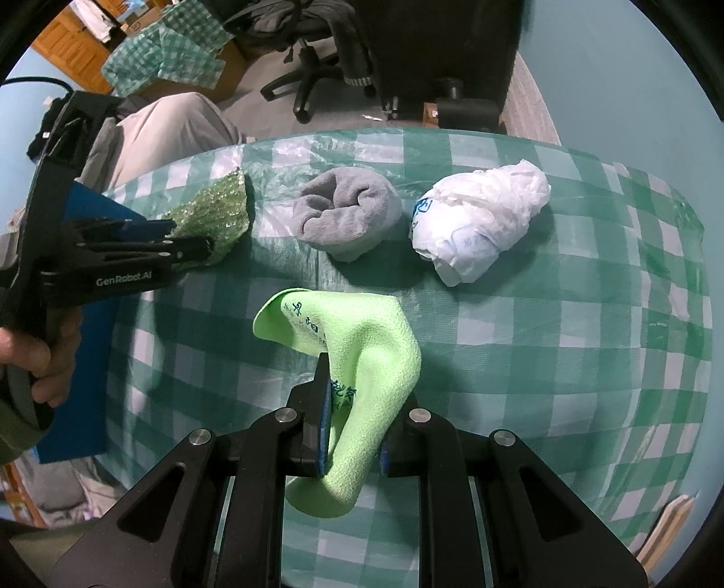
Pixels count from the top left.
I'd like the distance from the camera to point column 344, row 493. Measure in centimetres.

6.6 cm

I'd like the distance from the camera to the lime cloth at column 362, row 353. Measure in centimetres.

9.0 cm

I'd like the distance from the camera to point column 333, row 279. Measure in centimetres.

17.8 cm

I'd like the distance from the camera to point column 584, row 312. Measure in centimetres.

13.4 cm

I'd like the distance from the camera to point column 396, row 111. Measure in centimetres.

98.0 cm

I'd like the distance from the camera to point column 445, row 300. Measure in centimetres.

16.0 cm

